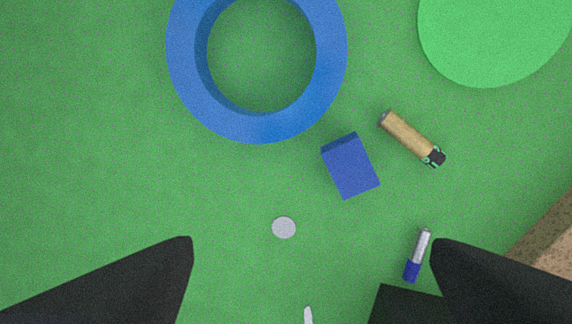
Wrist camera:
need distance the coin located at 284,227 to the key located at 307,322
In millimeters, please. 89 millimeters
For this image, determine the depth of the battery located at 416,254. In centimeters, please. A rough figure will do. 24 centimeters
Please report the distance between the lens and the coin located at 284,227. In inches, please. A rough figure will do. 10 inches
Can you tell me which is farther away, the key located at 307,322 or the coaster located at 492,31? the key
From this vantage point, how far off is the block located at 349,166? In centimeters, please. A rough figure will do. 21 centimeters
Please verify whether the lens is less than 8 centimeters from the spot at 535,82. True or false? false
